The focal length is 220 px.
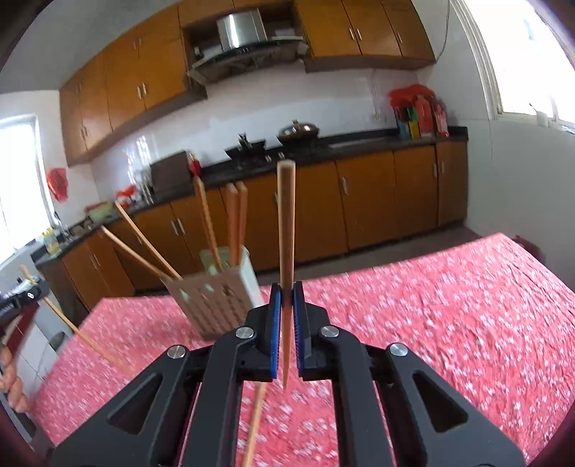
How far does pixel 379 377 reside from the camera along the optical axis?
63 mm

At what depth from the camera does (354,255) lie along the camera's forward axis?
1623mm

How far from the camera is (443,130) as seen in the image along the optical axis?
4.205ft

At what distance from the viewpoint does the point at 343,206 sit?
1.450m

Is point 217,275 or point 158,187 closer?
point 217,275

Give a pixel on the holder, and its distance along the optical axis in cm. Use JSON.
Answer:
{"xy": [219, 298], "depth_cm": 30.3}

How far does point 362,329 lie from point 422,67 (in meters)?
2.306

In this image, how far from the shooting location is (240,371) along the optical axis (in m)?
0.064

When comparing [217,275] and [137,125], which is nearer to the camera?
[217,275]

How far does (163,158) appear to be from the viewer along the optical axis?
5.743 feet

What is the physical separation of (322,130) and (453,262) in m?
1.686

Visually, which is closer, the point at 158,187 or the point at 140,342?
the point at 140,342

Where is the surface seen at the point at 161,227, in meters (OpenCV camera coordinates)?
(-0.927, -0.047, 1.458)

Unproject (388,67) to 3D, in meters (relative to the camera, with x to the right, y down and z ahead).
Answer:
(0.938, -1.542, 1.474)

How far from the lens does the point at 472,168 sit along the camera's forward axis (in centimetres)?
126.4

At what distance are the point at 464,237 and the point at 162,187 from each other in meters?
2.718

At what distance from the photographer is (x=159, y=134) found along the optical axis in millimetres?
1708

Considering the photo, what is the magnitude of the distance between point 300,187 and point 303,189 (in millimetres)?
19
